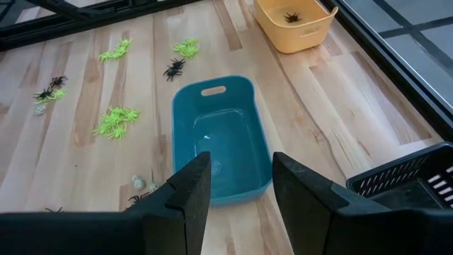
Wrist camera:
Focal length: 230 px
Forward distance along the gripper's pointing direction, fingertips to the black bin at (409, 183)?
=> 11.2 centimetres
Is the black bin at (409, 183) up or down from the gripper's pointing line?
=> down
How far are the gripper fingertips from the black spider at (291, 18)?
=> 41.3 centimetres
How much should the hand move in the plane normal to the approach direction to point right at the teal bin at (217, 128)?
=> left by 2.1 centimetres / down by 6.1 centimetres
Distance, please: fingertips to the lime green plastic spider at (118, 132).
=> 29.4 centimetres
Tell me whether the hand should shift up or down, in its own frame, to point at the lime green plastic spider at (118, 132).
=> down
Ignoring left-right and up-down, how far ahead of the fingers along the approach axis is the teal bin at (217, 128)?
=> 20.4 centimetres
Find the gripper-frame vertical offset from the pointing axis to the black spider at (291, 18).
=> up by 9.3 centimetres
